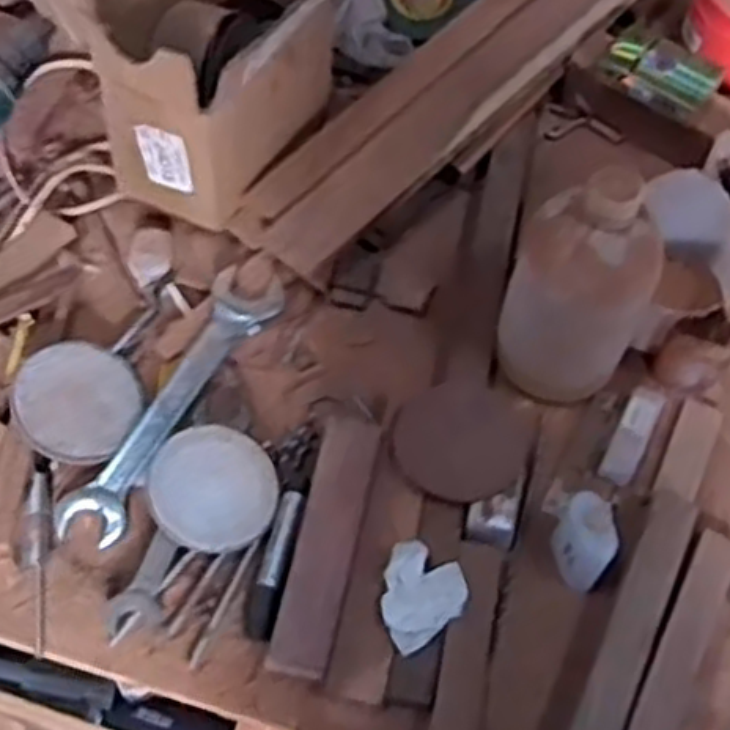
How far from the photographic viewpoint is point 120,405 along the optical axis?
779 mm

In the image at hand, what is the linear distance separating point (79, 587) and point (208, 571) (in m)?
0.09

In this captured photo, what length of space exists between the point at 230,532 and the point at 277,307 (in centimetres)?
19.9

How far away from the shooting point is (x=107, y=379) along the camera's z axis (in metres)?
0.79

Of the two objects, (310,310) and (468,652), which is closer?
(468,652)

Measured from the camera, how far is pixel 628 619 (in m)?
0.72

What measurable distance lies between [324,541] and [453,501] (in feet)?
0.32

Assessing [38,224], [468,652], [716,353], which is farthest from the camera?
[38,224]

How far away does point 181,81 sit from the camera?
738 millimetres

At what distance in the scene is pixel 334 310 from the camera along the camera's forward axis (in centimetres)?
83.7

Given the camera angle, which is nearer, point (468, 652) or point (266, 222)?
point (468, 652)

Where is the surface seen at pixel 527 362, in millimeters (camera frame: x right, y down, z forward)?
(119, -1, 772)

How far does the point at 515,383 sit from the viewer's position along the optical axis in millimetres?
807

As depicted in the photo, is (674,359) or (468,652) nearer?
(468,652)

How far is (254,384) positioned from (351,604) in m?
0.21

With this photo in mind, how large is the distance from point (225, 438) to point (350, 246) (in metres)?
0.20

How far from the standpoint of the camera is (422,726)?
68.2 centimetres

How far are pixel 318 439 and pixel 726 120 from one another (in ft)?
1.42

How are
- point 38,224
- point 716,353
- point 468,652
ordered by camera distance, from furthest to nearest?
point 38,224
point 716,353
point 468,652

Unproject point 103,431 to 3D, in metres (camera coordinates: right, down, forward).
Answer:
(-0.194, 0.050, 0.768)

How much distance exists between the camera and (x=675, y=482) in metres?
0.78

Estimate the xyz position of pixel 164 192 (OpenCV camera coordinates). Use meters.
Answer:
(-0.162, -0.138, 0.845)

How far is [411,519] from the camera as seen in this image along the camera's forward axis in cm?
73.7
